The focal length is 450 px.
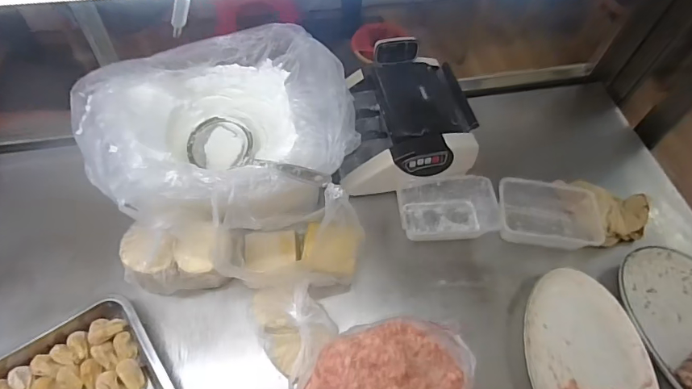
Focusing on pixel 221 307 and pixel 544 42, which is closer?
pixel 221 307

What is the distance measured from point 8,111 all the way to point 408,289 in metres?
1.845

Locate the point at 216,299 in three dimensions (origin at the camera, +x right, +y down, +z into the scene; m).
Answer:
(-0.198, 0.160, 0.688)

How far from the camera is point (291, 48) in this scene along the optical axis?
2.257 ft

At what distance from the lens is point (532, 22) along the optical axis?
7.310 ft

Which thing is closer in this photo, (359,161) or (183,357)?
(183,357)

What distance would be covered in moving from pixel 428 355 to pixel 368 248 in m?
0.212

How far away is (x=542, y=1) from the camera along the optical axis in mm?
2145

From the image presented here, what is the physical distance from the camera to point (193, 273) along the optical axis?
0.645 meters

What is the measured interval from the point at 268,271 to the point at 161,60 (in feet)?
1.179

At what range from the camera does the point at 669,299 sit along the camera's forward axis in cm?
73.0

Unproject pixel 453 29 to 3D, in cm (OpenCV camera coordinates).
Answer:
(50.4, -77.2, 210.3)

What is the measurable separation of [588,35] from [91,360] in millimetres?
2248

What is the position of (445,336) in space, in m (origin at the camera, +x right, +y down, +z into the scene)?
(0.138, 0.197, 0.621)

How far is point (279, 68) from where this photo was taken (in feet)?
2.292

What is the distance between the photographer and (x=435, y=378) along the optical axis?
59.3 cm

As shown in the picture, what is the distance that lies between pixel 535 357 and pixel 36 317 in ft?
2.396

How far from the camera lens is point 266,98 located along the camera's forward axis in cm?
70.3

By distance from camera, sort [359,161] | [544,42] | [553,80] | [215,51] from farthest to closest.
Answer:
[544,42], [553,80], [359,161], [215,51]

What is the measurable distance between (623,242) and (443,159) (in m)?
0.371

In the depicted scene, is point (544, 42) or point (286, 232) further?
point (544, 42)

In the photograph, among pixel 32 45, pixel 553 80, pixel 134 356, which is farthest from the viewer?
pixel 32 45

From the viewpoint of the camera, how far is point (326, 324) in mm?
641
